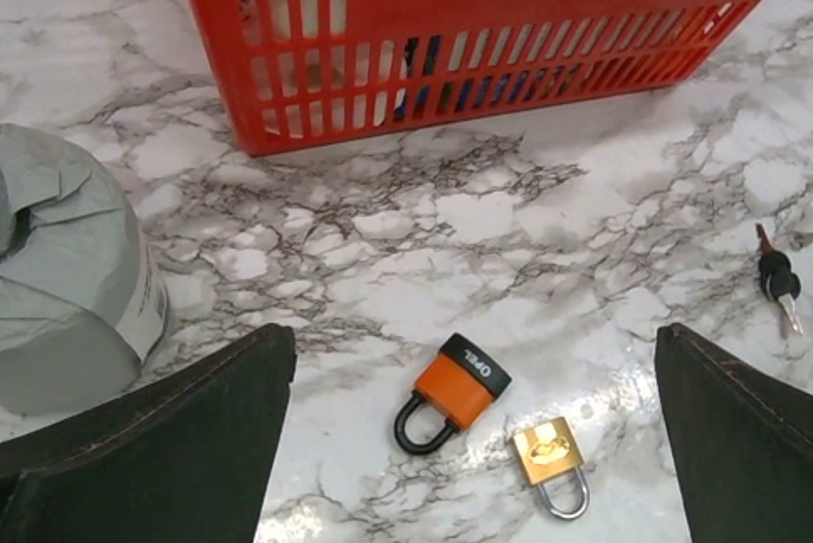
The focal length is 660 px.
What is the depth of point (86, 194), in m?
0.285
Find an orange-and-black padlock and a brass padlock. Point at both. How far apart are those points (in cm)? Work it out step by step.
Orange-and-black padlock: pixel (464, 382), depth ≈ 38.8 cm
Brass padlock: pixel (550, 454), depth ≈ 39.1 cm
Gap across the image ≈ 6.7 cm
Depth gap = 39.1 - 38.8 = 0.3 cm
Straight-line distance = sqrt(gap across the image^2 + depth gap^2) = sqrt(6.7^2 + 0.3^2) = 6.7 cm
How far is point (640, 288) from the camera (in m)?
0.476
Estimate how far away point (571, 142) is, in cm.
52.5
